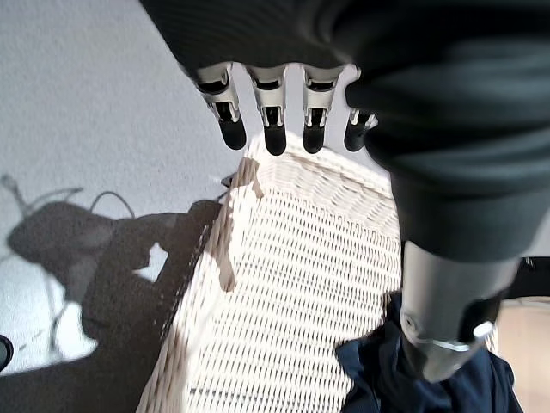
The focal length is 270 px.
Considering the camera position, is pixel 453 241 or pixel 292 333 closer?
pixel 453 241

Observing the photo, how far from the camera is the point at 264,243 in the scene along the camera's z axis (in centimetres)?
30.6

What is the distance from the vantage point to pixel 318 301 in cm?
30.8

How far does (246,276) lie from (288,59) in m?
0.24

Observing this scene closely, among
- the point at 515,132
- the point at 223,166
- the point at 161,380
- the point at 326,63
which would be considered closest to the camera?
the point at 515,132

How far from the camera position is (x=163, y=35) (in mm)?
77

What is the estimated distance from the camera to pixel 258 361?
268mm

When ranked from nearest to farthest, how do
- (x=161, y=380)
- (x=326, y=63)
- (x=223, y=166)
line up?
(x=326, y=63), (x=161, y=380), (x=223, y=166)

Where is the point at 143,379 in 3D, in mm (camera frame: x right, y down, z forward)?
(-130, 148, 255)

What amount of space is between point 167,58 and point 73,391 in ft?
1.26

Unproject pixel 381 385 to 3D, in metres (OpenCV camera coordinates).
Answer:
(0.105, 0.171, 0.283)

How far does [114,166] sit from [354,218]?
0.29 metres

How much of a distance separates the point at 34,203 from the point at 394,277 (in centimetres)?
41.4

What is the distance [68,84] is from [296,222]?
0.30 metres

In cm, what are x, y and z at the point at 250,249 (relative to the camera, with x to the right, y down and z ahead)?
(-3.4, 3.1, 29.9)

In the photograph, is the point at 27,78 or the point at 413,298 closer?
the point at 413,298

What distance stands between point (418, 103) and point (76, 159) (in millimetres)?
343

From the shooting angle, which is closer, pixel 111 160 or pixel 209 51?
pixel 209 51

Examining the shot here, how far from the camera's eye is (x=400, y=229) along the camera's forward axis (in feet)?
0.27

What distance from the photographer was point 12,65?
28.6 centimetres

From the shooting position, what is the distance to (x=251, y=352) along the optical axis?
0.27 metres

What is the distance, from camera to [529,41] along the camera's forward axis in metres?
0.04

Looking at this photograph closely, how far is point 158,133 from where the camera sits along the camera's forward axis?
326mm
